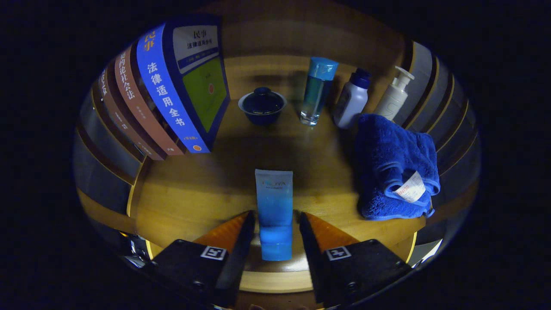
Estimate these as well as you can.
If I'm looking through this camera, how far away is the dark blue cap at (360, 79)? Give it in centimeters. A rough figure will do. Spell it out. fifteen centimetres
Nearer to camera: the wooden bench at (194, 194), or the blue book at (185, 81)? the blue book
what depth is the surface at (297, 197) at
Give it in centimeters. A rough figure will do. Spell it out. seventeen centimetres
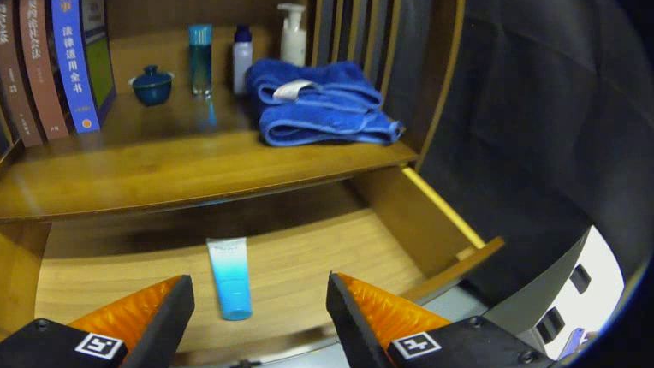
If I'm looking through this camera, how far away is the small dark-blue lidded cup at (152, 85)? Give it in centimeters. A rough figure will do. Spell it out. thirty-three centimetres
Nearer to camera: the blue cap at (243, 33), or the wide wooden drawer at (437, 222)? the wide wooden drawer
what depth is the folded blue towel at (319, 102) at
Give it in centimeters. A rough figure will do. Spell it out. thirty centimetres
